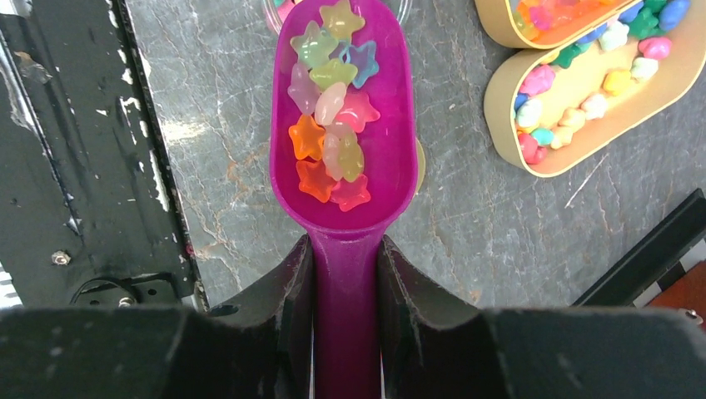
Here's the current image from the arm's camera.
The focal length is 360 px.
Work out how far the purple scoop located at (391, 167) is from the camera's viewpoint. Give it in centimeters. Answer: Maybe 15.0 centimeters.
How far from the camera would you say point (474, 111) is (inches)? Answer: Around 12.1 inches.
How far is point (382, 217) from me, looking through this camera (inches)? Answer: About 5.2 inches.
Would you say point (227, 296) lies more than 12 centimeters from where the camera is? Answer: yes
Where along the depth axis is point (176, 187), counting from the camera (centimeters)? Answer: Estimated at 27.8 centimeters.
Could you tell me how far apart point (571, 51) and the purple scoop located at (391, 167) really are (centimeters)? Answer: I get 23.5 centimeters.
